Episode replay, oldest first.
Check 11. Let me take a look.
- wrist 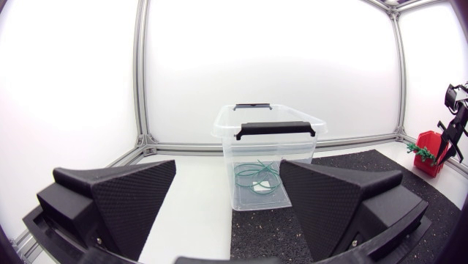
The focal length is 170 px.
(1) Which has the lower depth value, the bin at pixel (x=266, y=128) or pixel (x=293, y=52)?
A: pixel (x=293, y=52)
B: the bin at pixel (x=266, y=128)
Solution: B
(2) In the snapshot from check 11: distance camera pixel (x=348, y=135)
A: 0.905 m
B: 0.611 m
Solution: B
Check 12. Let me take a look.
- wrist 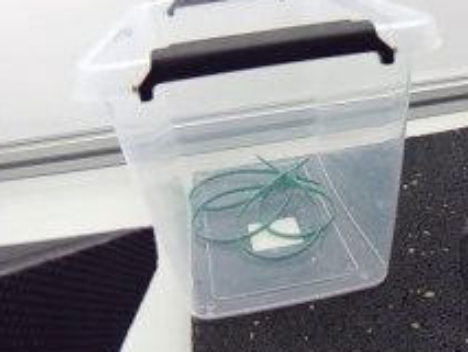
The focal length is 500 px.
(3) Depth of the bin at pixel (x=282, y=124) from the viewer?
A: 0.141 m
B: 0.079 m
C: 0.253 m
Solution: C
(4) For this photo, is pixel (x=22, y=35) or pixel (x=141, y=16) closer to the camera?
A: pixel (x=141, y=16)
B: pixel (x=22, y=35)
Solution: A
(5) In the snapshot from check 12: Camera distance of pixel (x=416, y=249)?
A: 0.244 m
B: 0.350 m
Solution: B
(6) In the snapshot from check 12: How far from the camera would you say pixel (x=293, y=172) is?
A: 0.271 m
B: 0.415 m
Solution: A
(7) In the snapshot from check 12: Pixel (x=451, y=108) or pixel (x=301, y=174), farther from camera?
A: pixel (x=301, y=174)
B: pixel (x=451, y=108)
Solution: B
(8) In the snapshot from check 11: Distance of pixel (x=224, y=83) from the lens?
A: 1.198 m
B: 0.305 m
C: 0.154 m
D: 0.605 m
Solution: D
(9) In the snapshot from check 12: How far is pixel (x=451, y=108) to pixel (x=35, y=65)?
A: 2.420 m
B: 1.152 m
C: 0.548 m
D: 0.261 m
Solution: C
